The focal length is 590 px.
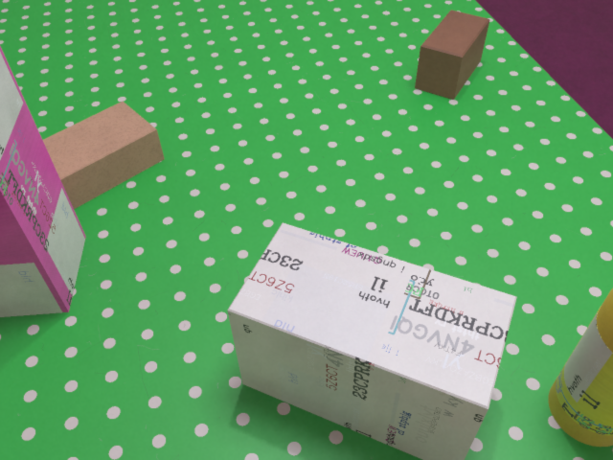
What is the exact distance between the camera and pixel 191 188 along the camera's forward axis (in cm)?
46.6

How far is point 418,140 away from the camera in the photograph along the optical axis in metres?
0.50

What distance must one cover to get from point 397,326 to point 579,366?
0.318 feet

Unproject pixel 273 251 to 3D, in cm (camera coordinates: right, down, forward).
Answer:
(-1.8, 1.2, 31.8)

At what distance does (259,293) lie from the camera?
29.9 cm

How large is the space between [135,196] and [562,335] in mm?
320

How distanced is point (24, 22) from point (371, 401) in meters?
0.59

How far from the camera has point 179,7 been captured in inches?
26.12

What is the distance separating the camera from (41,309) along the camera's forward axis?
38.3 centimetres

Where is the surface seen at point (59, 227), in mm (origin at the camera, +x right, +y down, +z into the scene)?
(-162, -2, 383)

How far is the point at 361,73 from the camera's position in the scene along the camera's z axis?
22.33 inches

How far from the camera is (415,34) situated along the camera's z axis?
611 millimetres

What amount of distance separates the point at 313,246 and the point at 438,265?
12.6cm

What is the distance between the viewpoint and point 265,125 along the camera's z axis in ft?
1.70

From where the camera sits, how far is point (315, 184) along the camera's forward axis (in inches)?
18.35

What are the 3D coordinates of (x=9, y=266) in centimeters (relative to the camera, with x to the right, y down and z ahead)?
(-17.9, 2.2, 34.9)
